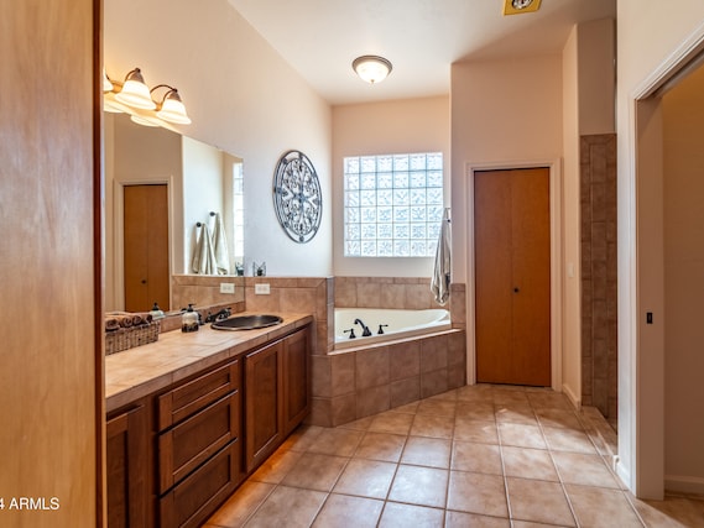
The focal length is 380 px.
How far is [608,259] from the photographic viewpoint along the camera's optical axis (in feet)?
9.32

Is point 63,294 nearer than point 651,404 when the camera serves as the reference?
Yes

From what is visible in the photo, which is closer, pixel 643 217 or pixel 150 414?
pixel 150 414

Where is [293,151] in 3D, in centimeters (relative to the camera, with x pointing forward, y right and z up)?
(376, -57, 111)

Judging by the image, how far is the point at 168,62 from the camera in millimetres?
2250

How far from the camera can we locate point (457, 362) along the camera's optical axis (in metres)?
3.42

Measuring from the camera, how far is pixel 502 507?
5.88 feet

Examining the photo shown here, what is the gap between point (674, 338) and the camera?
1863mm

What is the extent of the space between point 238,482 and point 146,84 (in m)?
2.16

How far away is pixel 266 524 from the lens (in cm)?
173

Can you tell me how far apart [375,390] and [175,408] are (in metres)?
1.69

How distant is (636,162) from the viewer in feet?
5.86

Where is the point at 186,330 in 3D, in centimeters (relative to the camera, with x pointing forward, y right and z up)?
(217, -93, -38)

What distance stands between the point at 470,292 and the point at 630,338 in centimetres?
165

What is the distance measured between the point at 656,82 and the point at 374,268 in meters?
3.25

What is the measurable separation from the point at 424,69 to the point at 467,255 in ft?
6.17

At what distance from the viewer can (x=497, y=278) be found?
11.4ft

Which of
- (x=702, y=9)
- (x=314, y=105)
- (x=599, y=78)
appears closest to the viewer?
(x=702, y=9)

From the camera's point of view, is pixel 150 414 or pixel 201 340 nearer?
pixel 150 414

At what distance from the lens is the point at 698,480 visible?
1864 millimetres

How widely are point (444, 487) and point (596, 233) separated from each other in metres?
2.18

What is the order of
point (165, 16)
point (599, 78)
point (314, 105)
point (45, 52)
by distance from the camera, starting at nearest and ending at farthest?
point (45, 52), point (165, 16), point (599, 78), point (314, 105)

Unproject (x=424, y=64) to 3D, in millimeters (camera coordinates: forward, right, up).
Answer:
(3611, 704, 1910)
